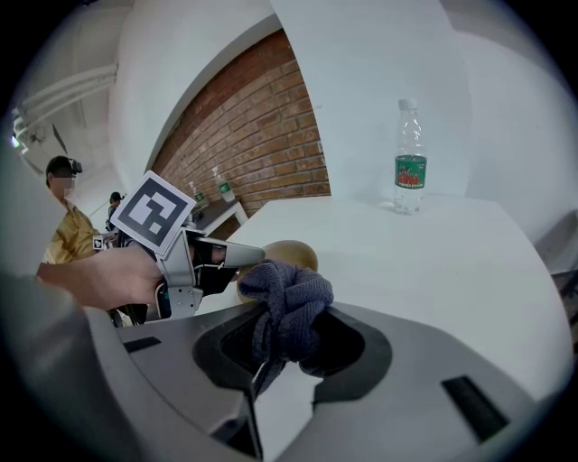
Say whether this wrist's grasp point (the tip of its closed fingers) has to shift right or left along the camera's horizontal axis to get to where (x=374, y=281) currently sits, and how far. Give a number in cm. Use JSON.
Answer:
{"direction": "right", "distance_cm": 12.3}

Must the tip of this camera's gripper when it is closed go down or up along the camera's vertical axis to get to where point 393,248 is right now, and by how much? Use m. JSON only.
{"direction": "up", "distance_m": 0.023}

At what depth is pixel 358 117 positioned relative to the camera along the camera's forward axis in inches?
9.95

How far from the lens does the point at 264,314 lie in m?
0.08

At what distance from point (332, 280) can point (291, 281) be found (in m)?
0.12

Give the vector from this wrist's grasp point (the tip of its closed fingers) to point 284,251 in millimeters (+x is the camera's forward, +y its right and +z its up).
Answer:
(111, -6, 19)

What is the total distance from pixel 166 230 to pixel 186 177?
1265mm

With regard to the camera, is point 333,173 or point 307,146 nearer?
point 333,173

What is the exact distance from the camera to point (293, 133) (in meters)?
0.50

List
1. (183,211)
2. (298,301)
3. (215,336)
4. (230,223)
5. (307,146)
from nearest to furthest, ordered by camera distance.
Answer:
1. (215,336)
2. (298,301)
3. (183,211)
4. (307,146)
5. (230,223)

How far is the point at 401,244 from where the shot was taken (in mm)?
194

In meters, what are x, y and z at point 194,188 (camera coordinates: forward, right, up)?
(0.915, -0.767, 0.336)

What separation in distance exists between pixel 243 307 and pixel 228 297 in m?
0.17

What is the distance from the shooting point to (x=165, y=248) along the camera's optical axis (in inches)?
3.74

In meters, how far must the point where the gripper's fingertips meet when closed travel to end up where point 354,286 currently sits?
0.12

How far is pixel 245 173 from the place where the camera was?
2.364 feet

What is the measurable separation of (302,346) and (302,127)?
633mm

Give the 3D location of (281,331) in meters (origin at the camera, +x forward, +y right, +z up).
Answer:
(0.073, -0.007, -0.063)

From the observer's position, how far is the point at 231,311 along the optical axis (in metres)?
0.07

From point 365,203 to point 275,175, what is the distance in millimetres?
482

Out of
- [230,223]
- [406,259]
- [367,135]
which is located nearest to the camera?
[406,259]

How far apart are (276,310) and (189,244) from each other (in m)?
0.12

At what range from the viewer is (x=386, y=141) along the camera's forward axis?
10.07 inches

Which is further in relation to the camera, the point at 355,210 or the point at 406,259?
the point at 355,210

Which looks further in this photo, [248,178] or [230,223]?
[230,223]

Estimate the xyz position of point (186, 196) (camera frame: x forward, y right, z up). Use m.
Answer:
(0.117, -0.108, 0.035)

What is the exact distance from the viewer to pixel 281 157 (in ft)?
1.93
